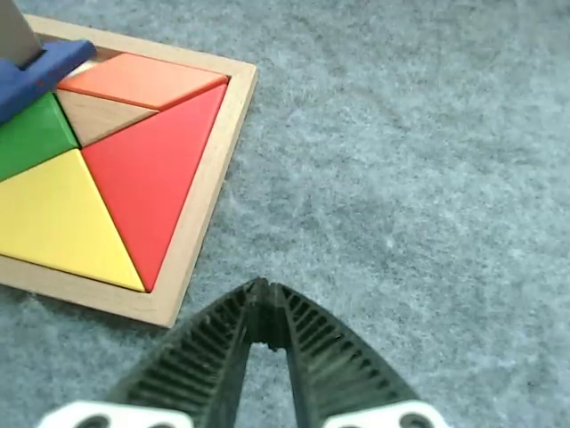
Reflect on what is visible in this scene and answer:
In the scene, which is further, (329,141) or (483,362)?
(329,141)

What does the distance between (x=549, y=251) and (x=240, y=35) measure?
17.2 cm

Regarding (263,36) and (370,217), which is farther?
(263,36)

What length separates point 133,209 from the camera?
15.6 cm

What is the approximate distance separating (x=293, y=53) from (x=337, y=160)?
0.063 metres

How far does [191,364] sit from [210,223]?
0.083 meters

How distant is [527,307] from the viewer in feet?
0.513

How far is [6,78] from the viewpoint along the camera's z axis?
0.515 ft

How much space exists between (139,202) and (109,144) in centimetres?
3.0

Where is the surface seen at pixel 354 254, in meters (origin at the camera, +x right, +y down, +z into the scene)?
(0.024, 0.016, 0.162)

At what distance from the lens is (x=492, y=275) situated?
160 mm

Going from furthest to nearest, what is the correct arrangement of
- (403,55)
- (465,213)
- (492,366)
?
(403,55) > (465,213) > (492,366)

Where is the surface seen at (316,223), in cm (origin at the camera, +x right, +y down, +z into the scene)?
(0.9, 0.4, 16.7)

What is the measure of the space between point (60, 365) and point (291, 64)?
0.160m

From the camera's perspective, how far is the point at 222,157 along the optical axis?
0.549 feet

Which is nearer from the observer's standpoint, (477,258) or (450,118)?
(477,258)

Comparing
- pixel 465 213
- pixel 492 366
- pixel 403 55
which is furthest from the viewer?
pixel 403 55

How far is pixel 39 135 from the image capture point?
166mm

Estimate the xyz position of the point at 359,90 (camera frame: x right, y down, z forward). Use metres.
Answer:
(0.031, -0.059, 0.192)

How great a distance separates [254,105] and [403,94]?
7.1 cm

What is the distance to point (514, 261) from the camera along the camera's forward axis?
163 millimetres

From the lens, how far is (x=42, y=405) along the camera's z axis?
13.9cm

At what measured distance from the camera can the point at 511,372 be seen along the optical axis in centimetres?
14.8
